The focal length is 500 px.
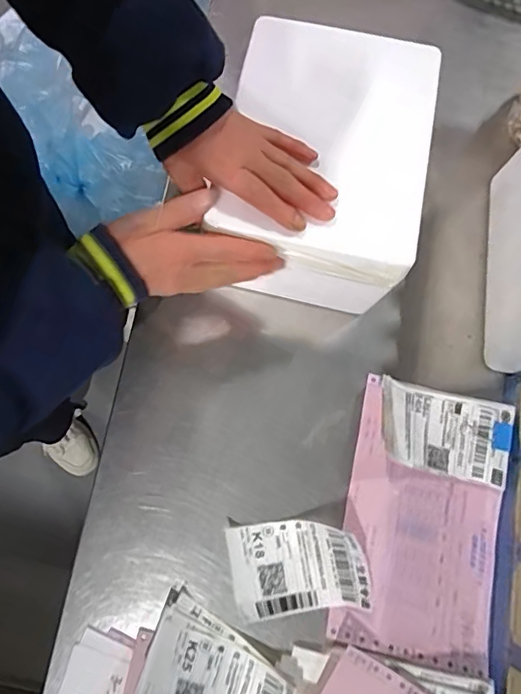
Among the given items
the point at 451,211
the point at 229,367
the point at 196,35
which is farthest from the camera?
the point at 451,211

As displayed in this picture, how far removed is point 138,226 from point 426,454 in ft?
1.118

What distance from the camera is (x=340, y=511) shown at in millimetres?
495

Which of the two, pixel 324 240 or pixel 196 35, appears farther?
pixel 324 240

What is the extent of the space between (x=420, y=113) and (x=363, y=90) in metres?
0.053

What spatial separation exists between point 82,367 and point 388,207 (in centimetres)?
27.2

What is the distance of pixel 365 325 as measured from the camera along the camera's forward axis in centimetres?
53.7

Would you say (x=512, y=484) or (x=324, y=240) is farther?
(x=512, y=484)

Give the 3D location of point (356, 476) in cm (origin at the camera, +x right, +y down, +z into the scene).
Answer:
(9.0, 12.2, 50.4)

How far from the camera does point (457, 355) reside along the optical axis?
1.774 feet

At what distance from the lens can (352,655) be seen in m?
0.449

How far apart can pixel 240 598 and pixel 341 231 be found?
0.326m

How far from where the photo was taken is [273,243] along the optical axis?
16.06 inches

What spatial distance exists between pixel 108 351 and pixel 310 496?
0.243 meters

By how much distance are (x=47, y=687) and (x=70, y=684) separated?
23 mm

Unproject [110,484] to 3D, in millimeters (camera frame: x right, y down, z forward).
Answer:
(-145, 130, 484)

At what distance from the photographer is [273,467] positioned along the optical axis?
50.4cm

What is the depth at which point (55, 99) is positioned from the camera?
866 millimetres

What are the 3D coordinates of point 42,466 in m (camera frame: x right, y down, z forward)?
(-0.532, 0.287, 1.212)

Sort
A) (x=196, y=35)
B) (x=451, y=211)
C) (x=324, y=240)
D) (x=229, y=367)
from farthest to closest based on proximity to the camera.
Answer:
1. (x=451, y=211)
2. (x=229, y=367)
3. (x=324, y=240)
4. (x=196, y=35)

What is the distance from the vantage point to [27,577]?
113.3cm

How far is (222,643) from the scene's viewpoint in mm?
464
